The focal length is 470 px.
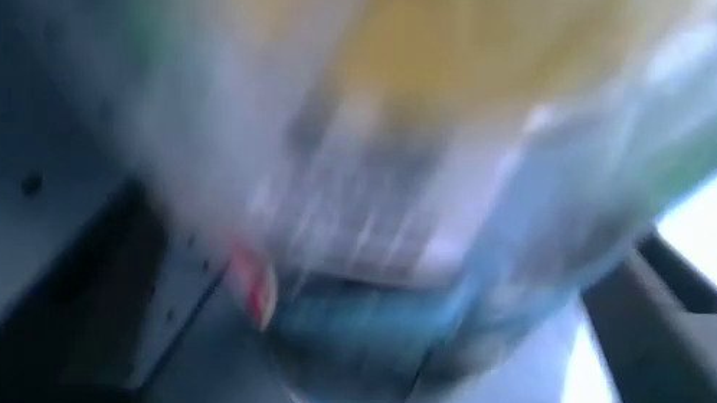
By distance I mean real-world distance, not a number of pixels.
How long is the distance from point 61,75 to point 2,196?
0.028 m

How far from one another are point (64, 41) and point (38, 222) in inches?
1.62

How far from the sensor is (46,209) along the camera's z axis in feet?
0.342

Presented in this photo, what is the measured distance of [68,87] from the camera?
9.7 centimetres

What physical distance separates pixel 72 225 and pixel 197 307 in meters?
0.093

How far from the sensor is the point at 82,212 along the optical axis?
11.5 cm

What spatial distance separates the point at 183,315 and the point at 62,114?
0.112m

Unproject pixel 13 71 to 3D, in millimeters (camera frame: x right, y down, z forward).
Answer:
(-65, -25, 85)

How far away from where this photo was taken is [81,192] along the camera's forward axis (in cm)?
11.2

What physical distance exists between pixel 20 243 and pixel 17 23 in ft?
0.158

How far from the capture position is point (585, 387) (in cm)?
19.5

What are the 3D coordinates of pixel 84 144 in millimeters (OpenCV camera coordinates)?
(-64, -13, 107)

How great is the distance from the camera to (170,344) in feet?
0.621

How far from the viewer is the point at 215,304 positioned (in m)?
0.202

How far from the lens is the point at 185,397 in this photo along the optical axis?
0.600 ft

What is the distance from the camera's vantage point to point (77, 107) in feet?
0.333

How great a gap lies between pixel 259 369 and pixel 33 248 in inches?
4.26

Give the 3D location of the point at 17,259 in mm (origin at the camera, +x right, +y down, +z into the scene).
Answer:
(-77, 13, 102)
